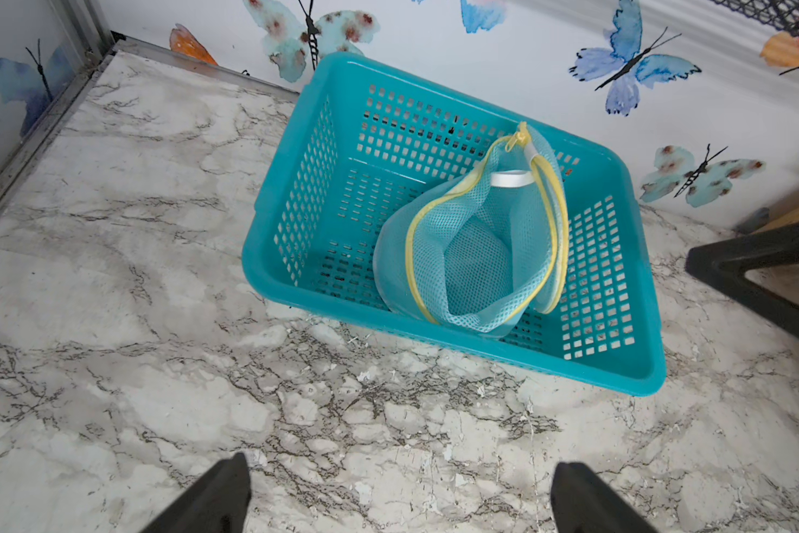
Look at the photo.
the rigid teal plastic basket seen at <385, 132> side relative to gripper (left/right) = left
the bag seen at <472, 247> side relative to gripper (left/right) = right
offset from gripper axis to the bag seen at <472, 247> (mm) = right 85, then down 80
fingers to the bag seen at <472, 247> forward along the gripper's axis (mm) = 327
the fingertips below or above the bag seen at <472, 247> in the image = below
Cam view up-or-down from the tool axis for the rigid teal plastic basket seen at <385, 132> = up
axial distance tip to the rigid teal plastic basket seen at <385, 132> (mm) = 378
